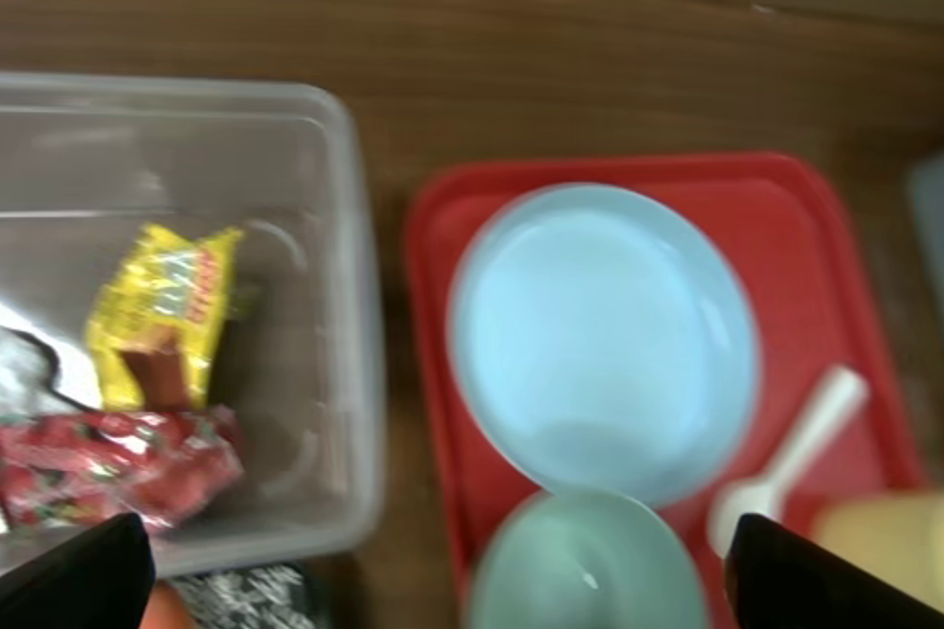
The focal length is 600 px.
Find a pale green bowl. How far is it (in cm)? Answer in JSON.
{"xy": [584, 596], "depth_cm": 31.6}
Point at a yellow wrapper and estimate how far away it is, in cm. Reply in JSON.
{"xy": [168, 293], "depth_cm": 27.6}
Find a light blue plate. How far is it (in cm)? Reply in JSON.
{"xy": [604, 339], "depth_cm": 35.3}
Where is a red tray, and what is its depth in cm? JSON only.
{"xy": [757, 199], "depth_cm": 40.3}
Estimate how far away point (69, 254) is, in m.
0.303
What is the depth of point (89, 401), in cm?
29.0
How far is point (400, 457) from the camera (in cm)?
31.8
